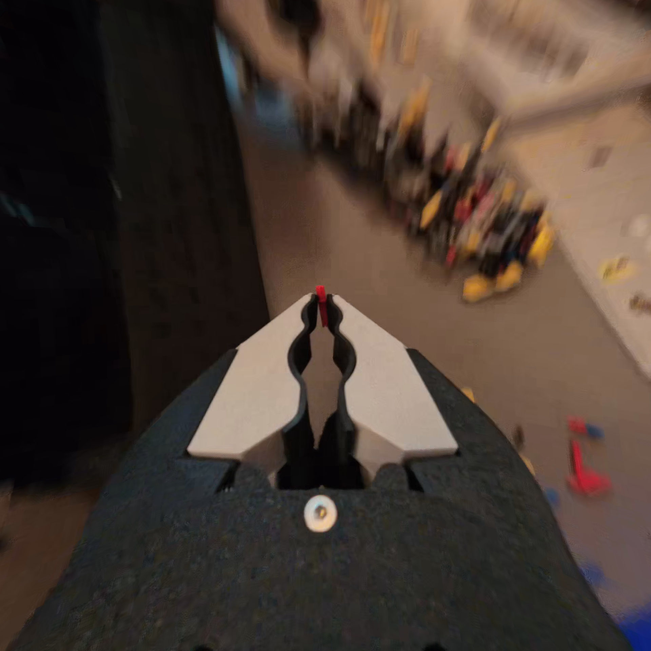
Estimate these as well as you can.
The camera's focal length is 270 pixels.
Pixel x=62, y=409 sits 31.1 centimeters from the camera.
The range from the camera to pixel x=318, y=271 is 23.7 centimeters.
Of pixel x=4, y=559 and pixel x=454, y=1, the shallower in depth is pixel x=454, y=1.
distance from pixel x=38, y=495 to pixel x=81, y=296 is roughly 85.1 centimeters
